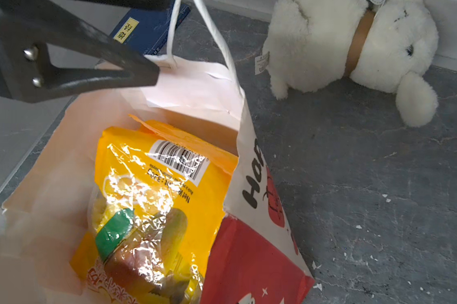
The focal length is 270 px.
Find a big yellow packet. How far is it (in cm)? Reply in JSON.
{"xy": [164, 173], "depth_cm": 20.1}
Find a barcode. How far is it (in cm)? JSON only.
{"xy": [185, 162], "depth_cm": 19.8}
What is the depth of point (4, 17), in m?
0.12
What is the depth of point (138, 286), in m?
0.21
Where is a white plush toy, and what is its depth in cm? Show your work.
Location: (321, 18)
Edges: (269, 26), (431, 60)
Apparent size = √((431 − 269)² + (60 − 26)²) = 166 px
Real size ≈ 22.1 cm
Distance from the camera = focal length × real size ÷ apparent size = 270 × 22.1 ÷ 166 = 35.9 cm
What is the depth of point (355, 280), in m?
0.34
